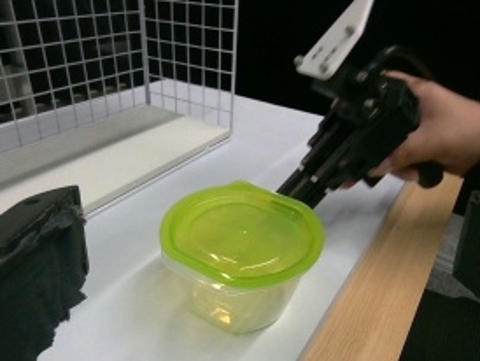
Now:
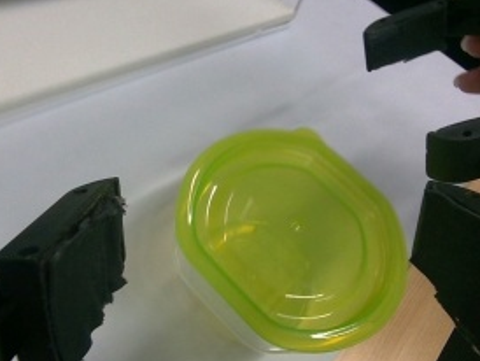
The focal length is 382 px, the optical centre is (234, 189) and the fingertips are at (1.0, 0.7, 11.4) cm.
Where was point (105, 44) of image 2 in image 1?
[99, 182]
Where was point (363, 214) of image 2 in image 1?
[288, 214]
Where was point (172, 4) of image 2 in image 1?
[141, 148]
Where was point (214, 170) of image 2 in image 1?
[180, 218]
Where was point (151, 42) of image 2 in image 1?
[130, 173]
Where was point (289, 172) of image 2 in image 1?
[231, 207]
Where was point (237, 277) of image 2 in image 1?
[206, 261]
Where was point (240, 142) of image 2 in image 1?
[192, 198]
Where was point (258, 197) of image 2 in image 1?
[213, 224]
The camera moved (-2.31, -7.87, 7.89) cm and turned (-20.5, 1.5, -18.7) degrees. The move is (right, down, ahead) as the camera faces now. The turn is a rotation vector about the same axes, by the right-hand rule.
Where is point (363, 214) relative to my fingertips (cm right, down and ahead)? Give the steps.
In image 1: (288, 214)
Lens distortion: small
Corrected for the turn = (288, 214) rotated by (20.5, -1.5, 18.7) degrees = (291, 92)
Shift in y = 92 - 214 = -122 px
Pixels from centre = 92 - 189 = -97 px
Depth = (focal length × move down - pixels from centre × move ahead) / shift = (382 × (-7.87) - (-97) × 7.89) / (-122) = (-3006.34 - (-765.33)) / (-122) = -2241.01 / (-122) = 18.4 cm
Right of the camera = (x - centre x) × depth / focal length = (363 - 234) × 18.4 / 382 = 6.2 cm
Down from the camera = (y - centre y) × depth / focal length = (214 - 189) × 18.4 / 382 = 1.2 cm
From the fingertips = (right, down, depth) - fingertips = (6.2, 1.2, 18.4) - (1.0, 0.7, 11.4) = (5.2, 0.5, 7.0) cm
Would the fingertips close on that exact spot? no
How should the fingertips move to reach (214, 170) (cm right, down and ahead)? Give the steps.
In image 1: (180, 218)
Lens distortion: small
Corrected for the turn = (180, 218) rotated by (20.5, -1.5, 18.7) degrees = (183, 59)
Shift in y = 59 - 170 = -111 px
Pixels from centre = 59 - 189 = -130 px
Depth = (focal length × move down - pixels from centre × move ahead) / shift = (382 × (-7.87) - (-130) × 7.89) / (-111) = (-3006.34 - (-1025.7)) / (-111) = -1980.64 / (-111) = 17.8 cm
Right of the camera = (x - centre x) × depth / focal length = (214 - 234) × 17.8 / 382 = -0.9 cm
Down from the camera = (y - centre y) × depth / focal length = (170 - 189) × 17.8 / 382 = -0.9 cm
From the fingertips = (right, down, depth) - fingertips = (-0.9, -0.9, 17.8) - (1.0, 0.7, 11.4) = (-1.9, -1.6, 6.4) cm
Would the fingertips close on that exact spot? no
